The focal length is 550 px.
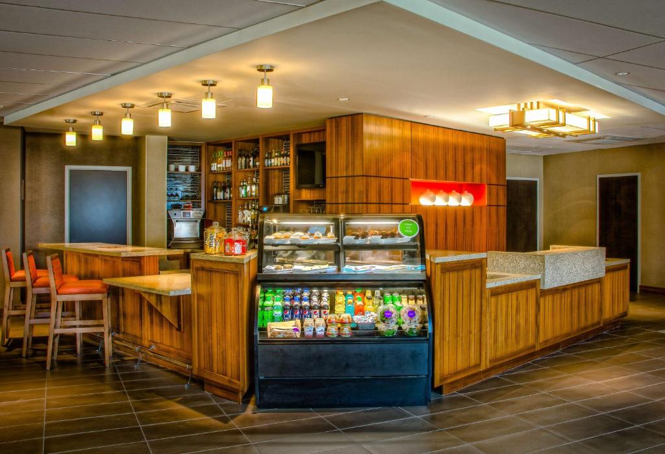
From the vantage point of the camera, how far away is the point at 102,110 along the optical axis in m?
6.82

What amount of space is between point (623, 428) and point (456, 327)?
1391 mm

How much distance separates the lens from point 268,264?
451 centimetres

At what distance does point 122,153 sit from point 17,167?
1.64 m

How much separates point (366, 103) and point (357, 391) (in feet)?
11.1

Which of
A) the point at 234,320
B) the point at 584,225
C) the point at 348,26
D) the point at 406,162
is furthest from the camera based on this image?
the point at 584,225

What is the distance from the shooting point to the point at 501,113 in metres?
7.11

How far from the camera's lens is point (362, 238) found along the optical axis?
4.55m

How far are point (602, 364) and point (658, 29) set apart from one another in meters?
3.32

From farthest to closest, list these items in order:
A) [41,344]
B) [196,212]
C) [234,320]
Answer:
[196,212], [41,344], [234,320]

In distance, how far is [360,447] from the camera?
3.54 metres

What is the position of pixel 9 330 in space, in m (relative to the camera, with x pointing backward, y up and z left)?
(-6.37, -1.19, 3.73)

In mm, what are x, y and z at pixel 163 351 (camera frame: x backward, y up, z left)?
(-5387, -1209, 1643)

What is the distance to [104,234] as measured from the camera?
30.6 feet

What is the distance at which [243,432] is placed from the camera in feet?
12.3

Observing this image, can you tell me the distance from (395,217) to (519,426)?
1.84 meters

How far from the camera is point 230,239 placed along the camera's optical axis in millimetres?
4465

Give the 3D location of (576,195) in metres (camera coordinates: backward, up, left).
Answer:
(-11.81, 0.67, -5.21)

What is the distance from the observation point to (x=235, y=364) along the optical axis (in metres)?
4.35

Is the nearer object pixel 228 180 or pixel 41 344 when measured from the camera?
pixel 41 344

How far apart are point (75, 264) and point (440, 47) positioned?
5335 mm

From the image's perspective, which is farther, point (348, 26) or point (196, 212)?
point (196, 212)

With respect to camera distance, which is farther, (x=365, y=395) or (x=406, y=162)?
(x=406, y=162)
